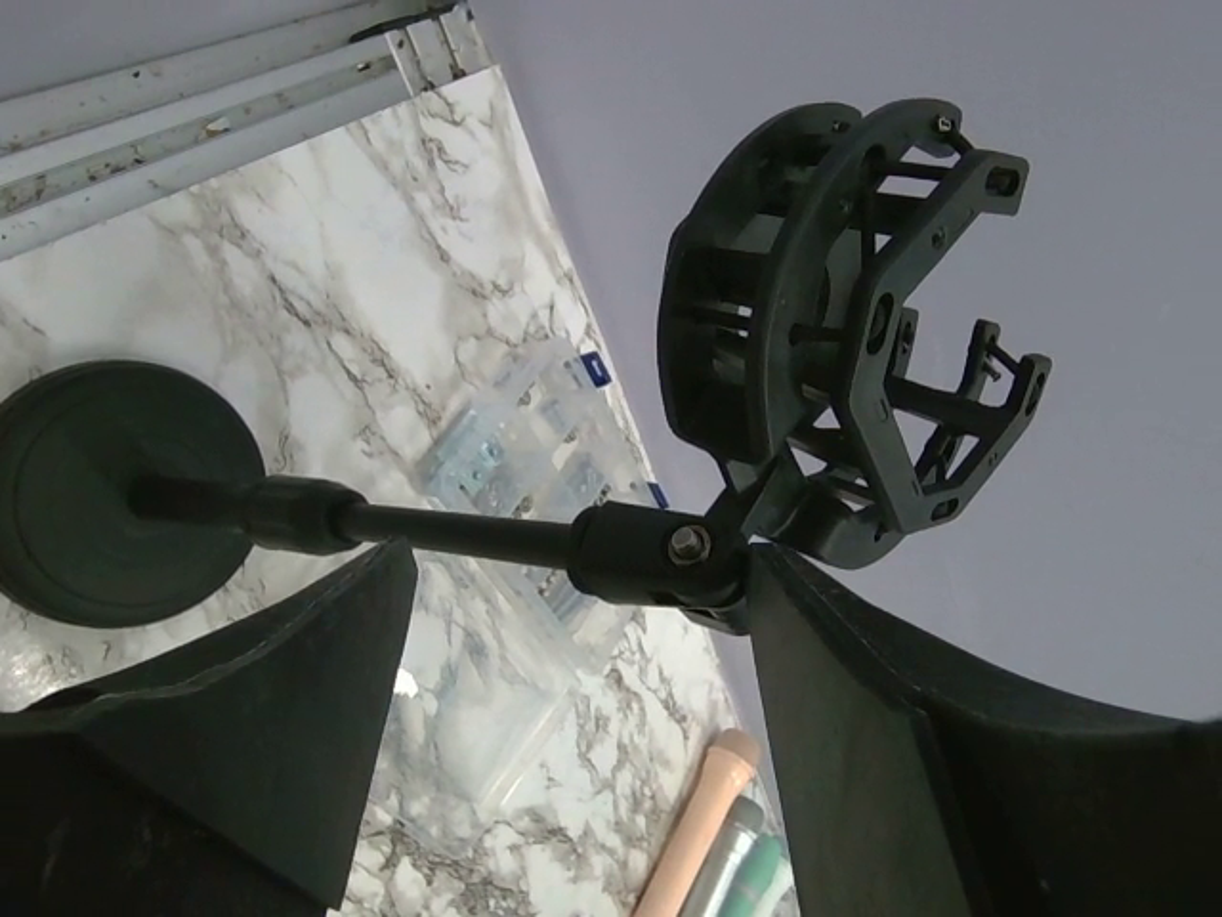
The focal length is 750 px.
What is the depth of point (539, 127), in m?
0.494
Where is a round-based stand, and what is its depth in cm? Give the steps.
Location: (96, 428)
Opposite edges: (132, 363), (132, 625)
Apparent span = 625 - 363 = 262 px
Real span ≈ 10.6 cm
Distance from the camera = focal length · real span / apparent span = 750 · 10.6 / 262 = 30.3 cm
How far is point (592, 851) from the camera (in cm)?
59.3
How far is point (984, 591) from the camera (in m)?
0.537
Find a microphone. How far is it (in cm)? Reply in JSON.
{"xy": [732, 759], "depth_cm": 71.1}
